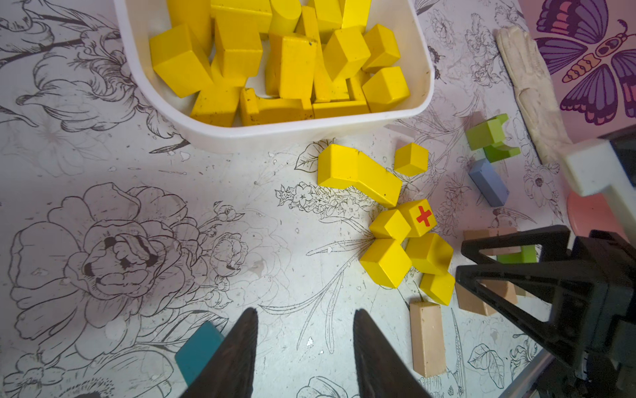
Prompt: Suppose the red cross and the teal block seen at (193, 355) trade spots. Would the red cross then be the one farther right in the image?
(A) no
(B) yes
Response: A

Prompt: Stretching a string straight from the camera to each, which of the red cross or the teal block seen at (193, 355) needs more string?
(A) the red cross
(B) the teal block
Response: A

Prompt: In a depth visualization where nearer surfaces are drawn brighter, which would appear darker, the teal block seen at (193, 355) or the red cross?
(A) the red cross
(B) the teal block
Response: A

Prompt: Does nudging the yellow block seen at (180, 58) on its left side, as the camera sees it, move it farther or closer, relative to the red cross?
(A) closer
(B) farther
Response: A

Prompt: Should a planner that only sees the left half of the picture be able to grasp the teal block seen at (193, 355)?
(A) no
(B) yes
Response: B

